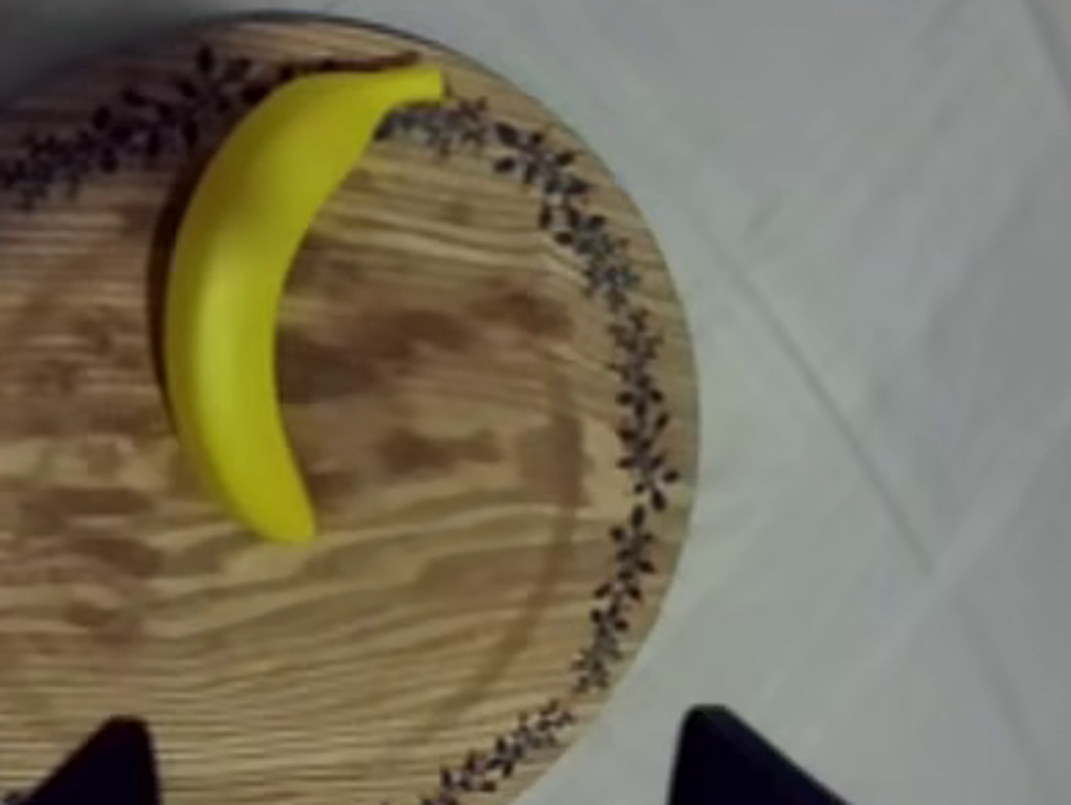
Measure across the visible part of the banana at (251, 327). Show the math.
Real size ≈ 12.8 cm
Edge pixels: (205, 484), (328, 71)
Size in the image = √((328 - 205)² + (484 - 71)²) = 431 px
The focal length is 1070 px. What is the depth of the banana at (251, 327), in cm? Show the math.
Depth = focal length × real size / size in the image = 1070 × 12.8 / 431 = 31.8 cm
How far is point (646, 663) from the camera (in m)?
0.439
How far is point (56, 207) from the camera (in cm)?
29.6
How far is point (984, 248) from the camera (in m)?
0.453
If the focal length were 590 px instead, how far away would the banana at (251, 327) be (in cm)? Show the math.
Depth = focal length × real size / size in the image = 590 × 12.8 / 431 = 17.5 cm
